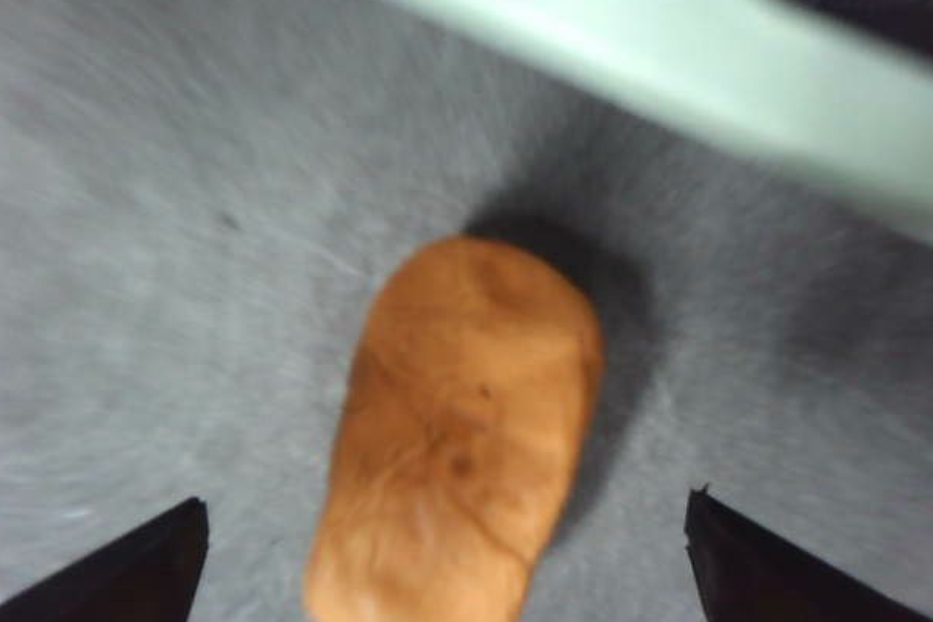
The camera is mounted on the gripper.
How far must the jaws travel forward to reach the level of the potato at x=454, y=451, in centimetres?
0.9 cm
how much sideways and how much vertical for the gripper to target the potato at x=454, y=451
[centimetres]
right: 0.1 cm, then up: 0.8 cm
